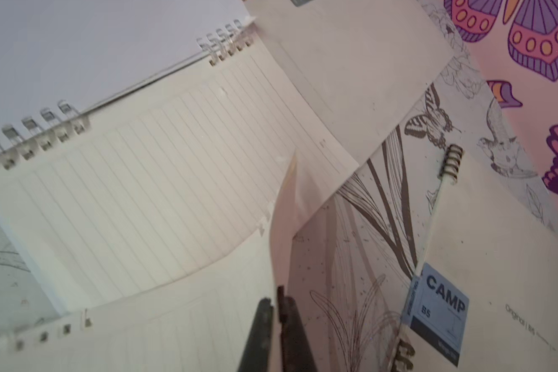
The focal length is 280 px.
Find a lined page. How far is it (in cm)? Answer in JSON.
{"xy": [124, 208], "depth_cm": 17.4}
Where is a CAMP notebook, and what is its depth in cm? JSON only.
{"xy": [476, 355], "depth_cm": 24.9}
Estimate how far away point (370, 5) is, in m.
0.345
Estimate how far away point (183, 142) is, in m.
0.201
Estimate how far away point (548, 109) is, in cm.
38.1
